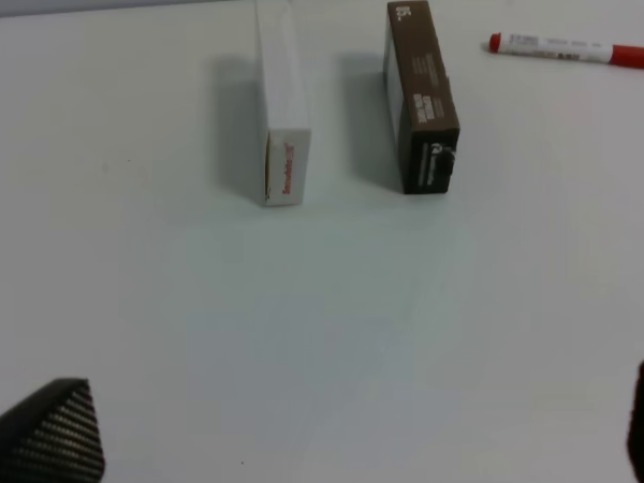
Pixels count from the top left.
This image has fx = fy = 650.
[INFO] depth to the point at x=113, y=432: 15 in
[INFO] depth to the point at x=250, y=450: 14 in
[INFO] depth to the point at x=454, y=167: 20 in
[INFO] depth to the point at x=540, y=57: 23 in
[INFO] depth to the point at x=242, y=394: 15 in
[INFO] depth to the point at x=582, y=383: 15 in
